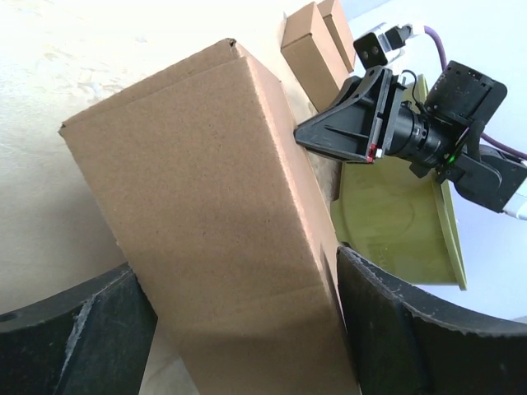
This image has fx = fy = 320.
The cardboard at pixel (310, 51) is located 41 centimetres from the end effector's fingertips.
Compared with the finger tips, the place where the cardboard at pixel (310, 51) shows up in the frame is higher.
